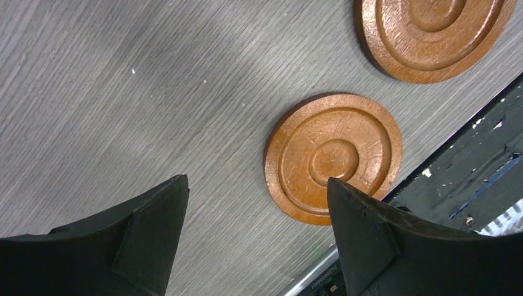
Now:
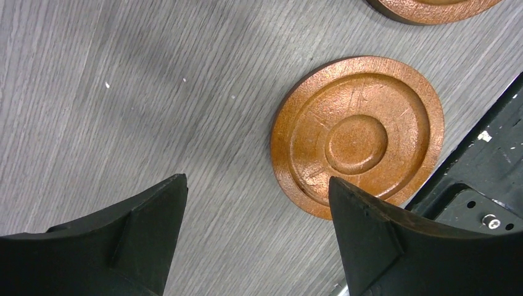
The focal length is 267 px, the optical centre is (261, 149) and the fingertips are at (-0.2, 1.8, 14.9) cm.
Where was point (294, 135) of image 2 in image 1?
[287, 146]
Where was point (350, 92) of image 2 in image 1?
[338, 120]
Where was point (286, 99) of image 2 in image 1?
[287, 116]
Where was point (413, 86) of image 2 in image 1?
[385, 125]
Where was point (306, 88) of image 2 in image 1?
[306, 110]
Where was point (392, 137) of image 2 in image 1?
[362, 161]
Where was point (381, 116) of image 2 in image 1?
[357, 144]
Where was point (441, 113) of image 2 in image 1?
[401, 150]
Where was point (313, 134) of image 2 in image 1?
[303, 148]
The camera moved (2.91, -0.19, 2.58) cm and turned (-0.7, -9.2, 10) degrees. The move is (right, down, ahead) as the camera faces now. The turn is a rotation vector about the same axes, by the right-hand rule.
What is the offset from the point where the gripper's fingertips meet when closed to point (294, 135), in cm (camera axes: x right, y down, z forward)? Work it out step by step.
In image 1: (287, 146)
Lens distortion: small
Corrected for the turn = (287, 146) rotated by (0.7, 9.2, -10) degrees = (330, 134)
Disparity in x = 330 - 294 = 36 px
Pixels from centre = 330 - 261 = 69 px
Depth = (focal length * move right - pixels from centre * move ahead) / disparity = (267 * 2.91 - 69 * 2.58) / 36 = (776.97 - 178.02) / 36 = 598.95 / 36 = 16.6 cm
Right of the camera = (x - centre x) * depth / focal length = (294 - 261) * 16.6 / 267 = 2.1 cm
Down from the camera = (y - centre y) * depth / focal length = (135 - 149) * 16.6 / 267 = -0.9 cm
Offset = (right, down, depth) - fingertips = (2.1, -0.9, 16.6) - (-0.2, 1.8, 14.9) = (2.3, -2.7, 1.7) cm
Between the fingers? no
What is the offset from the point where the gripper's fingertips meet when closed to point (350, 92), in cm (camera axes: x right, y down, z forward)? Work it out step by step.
In image 1: (338, 120)
Lens distortion: small
Corrected for the turn = (338, 120) rotated by (0.7, 9.2, -10) degrees = (380, 97)
Disparity in x = 380 - 350 = 30 px
Pixels from centre = 380 - 261 = 119 px
Depth = (focal length * move right - pixels from centre * move ahead) / disparity = (267 * 2.91 - 119 * 2.58) / 30 = (776.97 - 307.02) / 30 = 469.95 / 30 = 15.7 cm
Right of the camera = (x - centre x) * depth / focal length = (350 - 261) * 15.7 / 267 = 5.2 cm
Down from the camera = (y - centre y) * depth / focal length = (92 - 149) * 15.7 / 267 = -3.4 cm
Offset = (right, down, depth) - fingertips = (5.2, -3.4, 15.7) - (-0.2, 1.8, 14.9) = (5.4, -5.2, 0.8) cm
Between the fingers? no
